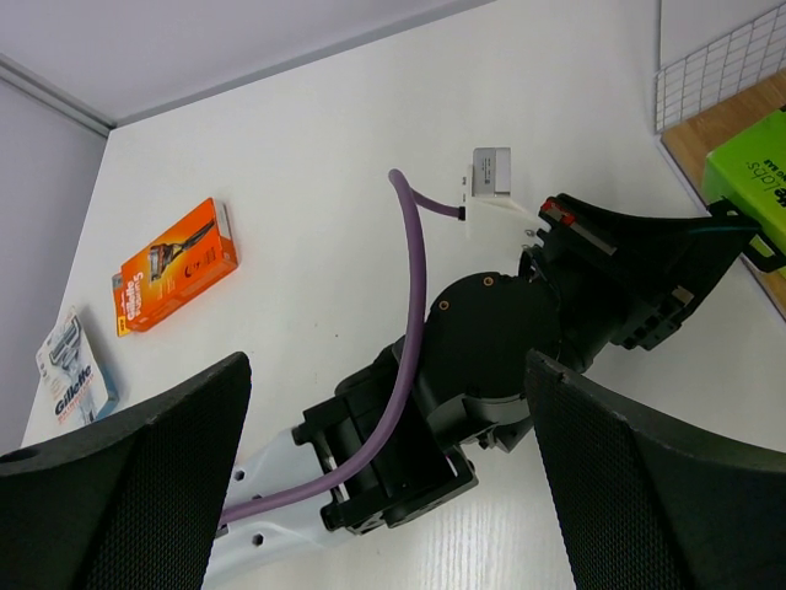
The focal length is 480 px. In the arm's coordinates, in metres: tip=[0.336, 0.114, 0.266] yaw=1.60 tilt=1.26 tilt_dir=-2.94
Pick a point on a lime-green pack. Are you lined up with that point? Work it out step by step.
Lime-green pack: pixel (746, 169)
Spot straight below the gripper: (549, 424)
Offset right in the picture ≈ 0.144 m
Offset up in the picture ≈ 0.134 m
Picture right, in the arm's axes = (cos(yaw), sin(yaw)) = (cos(1.60), sin(1.60)) = (-0.029, 1.000)
Picture up, in the arm's axes = (-sin(yaw), cos(yaw)) = (-1.000, -0.029)
Move = offset right × picture right + offset up × picture up = 0.144 × (-0.029, 1.000) + 0.134 × (-1.000, -0.029) = (-0.138, 0.140) m
New position = tip + move = (0.336, 0.114) + (-0.138, 0.140) = (0.198, 0.254) m
Length of the move = √((-0.138)² + 0.140²) = 0.197 m
Lined up (within 0.02 m)? 0.197 ≥ 0.02, so no
